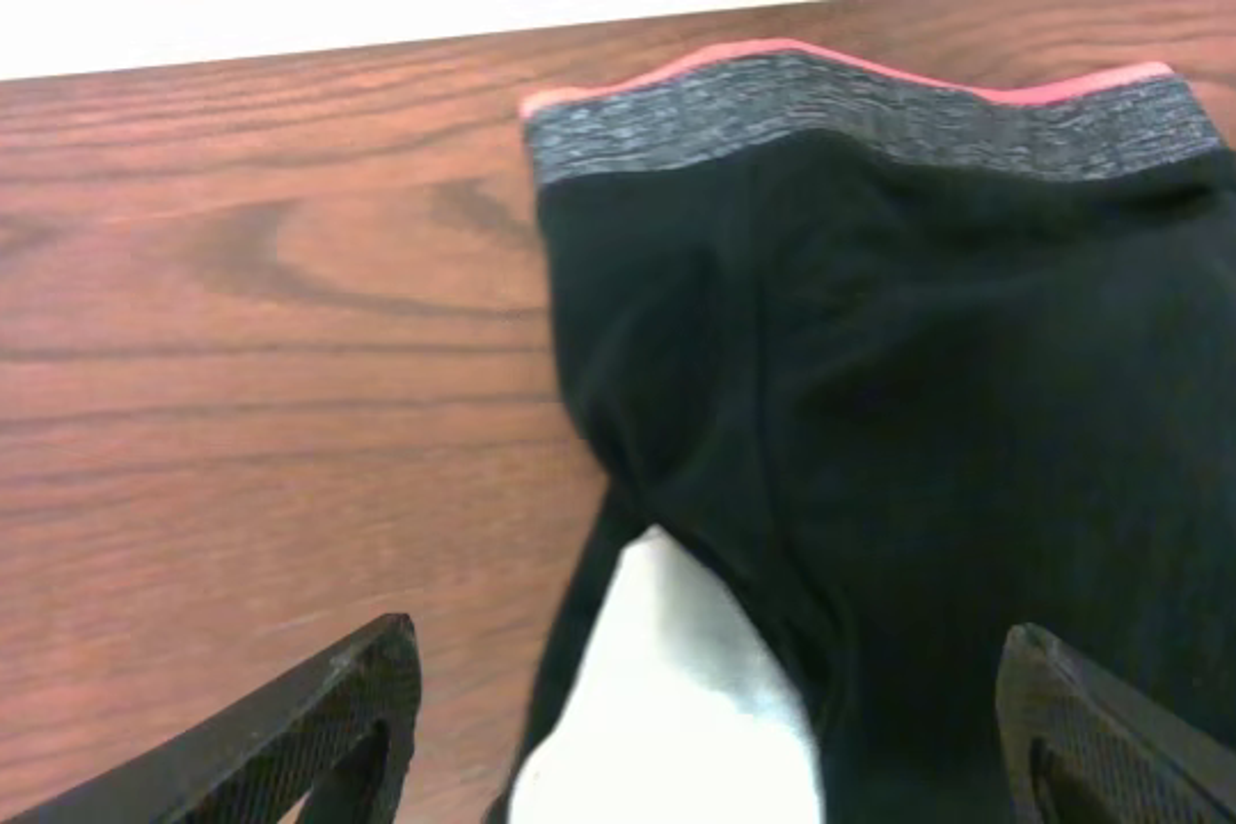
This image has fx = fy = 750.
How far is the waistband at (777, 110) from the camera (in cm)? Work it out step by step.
Physical size ≈ 22.6 cm
Opposite edges: (522, 113), (1200, 107)
Size in pixels = √((1200 - 522)² + (113 - 107)²) = 678 px
Distance from the camera = focal length · physical size / size in pixels = 750 · 22.6 / 678 = 25.0 cm
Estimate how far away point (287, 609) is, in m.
0.21
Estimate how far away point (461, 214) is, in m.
0.25
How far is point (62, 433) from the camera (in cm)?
22.0
